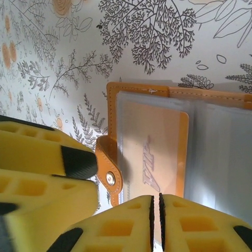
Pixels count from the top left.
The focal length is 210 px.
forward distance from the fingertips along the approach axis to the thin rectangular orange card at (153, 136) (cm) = 3.9
